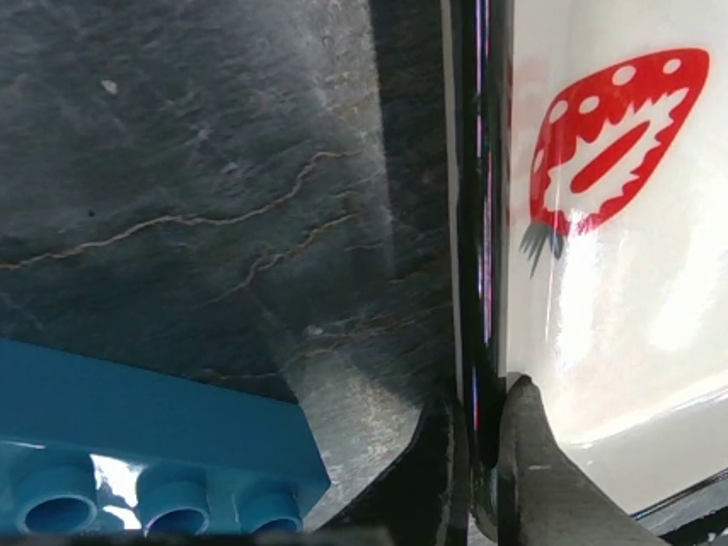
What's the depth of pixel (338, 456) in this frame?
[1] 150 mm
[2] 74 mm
[1]
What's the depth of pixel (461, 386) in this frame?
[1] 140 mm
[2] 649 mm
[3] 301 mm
[1]
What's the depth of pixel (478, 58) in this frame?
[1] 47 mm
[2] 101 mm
[2]
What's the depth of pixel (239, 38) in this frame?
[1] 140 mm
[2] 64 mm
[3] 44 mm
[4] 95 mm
[4]
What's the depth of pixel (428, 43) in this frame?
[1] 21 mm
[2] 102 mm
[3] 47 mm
[2]
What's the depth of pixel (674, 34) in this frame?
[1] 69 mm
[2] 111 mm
[2]
